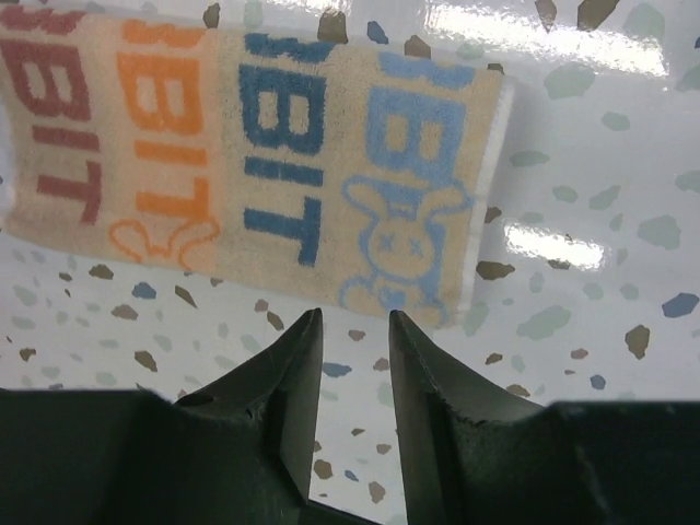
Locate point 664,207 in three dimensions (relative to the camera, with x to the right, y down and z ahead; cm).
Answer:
(13.8, -2.8, 19.2)

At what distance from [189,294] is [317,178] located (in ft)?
0.405

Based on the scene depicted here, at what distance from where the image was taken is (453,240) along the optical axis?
0.209 meters

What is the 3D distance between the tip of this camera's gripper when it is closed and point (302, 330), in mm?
32

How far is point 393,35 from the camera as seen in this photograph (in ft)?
0.625

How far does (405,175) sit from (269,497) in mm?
156

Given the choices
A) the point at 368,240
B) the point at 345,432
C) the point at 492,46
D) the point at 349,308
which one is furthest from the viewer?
the point at 345,432

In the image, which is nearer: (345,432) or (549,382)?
(549,382)

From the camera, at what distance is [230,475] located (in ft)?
0.181

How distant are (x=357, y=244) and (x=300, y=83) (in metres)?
0.079

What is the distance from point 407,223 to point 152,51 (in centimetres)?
14.4

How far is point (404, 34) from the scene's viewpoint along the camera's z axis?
189mm

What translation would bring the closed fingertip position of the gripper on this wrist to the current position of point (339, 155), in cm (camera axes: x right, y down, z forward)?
(-0.7, -7.1, 5.1)

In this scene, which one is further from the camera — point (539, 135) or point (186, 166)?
point (186, 166)

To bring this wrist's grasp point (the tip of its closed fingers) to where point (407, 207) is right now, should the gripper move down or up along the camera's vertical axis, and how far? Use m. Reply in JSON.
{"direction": "up", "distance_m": 0.047}

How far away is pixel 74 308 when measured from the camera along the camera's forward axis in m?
0.301

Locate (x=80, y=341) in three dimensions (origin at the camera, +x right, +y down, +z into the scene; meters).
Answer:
(-0.204, 0.053, 0.312)

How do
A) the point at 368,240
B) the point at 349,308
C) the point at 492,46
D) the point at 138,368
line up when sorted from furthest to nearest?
the point at 138,368 → the point at 349,308 → the point at 368,240 → the point at 492,46

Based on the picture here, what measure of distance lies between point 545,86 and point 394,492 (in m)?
0.267

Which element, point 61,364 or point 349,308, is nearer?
point 349,308

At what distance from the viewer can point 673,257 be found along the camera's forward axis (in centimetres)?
19.9

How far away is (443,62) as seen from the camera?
0.622ft

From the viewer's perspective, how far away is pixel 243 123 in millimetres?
204

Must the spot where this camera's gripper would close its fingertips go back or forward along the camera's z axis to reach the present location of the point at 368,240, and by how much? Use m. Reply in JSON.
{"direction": "forward", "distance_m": 0.067}

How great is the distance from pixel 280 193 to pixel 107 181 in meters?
0.099

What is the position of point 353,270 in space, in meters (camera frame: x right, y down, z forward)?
(-0.003, 0.001, 0.225)

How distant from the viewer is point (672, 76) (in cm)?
17.3
